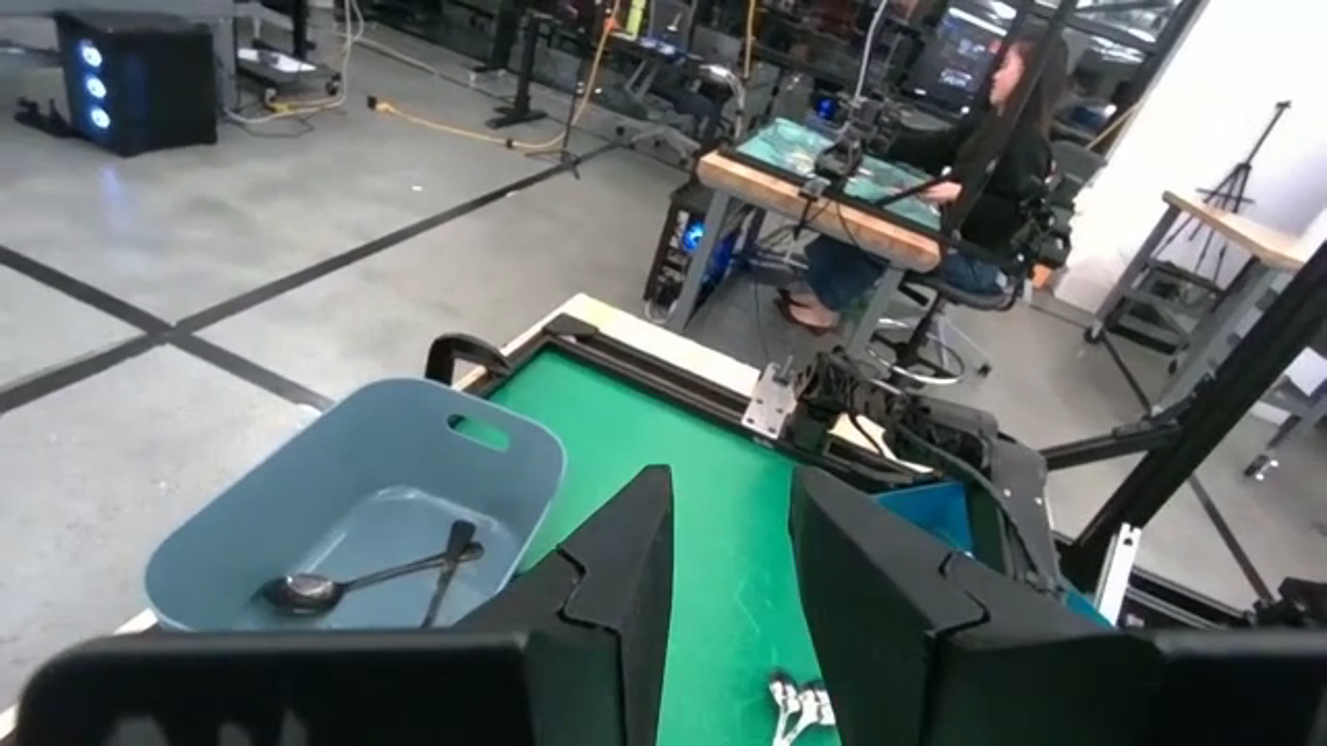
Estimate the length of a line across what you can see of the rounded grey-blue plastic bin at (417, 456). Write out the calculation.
True size ≈ 24.6 cm
Edges: (209, 506), (551, 501)
Size in the image = √((551 − 209)² + (506 − 501)²) = 342 px
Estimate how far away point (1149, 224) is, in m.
4.702
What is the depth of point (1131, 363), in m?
4.230
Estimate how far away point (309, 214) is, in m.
2.694
